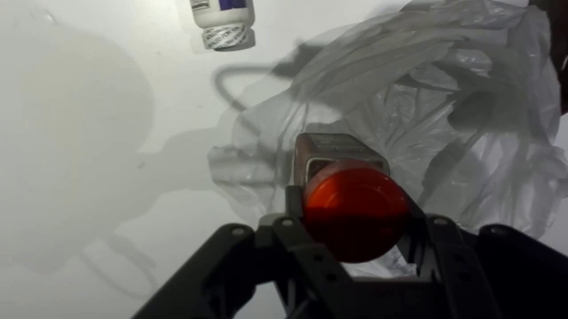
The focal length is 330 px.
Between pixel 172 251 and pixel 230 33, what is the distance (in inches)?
10.49

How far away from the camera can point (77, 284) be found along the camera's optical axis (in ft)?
1.325

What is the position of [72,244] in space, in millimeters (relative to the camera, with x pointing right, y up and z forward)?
(-251, -99, 385)

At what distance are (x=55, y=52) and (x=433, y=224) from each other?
35.2cm

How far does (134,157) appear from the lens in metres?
0.350

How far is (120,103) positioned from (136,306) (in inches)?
10.53

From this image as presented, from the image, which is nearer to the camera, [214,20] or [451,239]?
[451,239]

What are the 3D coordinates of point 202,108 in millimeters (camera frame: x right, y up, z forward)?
(-85, 54, 335)

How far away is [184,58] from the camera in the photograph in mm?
315

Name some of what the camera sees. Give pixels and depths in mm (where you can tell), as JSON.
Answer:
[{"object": "plastic bag", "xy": [417, 106]}, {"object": "table", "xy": [89, 133], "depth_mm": 338}, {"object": "white bottle", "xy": [222, 18], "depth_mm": 269}]

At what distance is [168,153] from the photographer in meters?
0.352

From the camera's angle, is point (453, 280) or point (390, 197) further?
point (390, 197)

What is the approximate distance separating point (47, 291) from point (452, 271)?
0.481 m

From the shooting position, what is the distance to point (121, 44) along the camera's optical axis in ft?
1.010

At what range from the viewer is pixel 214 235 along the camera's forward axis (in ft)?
0.382

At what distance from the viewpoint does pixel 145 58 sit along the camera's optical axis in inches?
12.34

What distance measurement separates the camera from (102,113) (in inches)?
13.03

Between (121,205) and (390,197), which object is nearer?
(390,197)
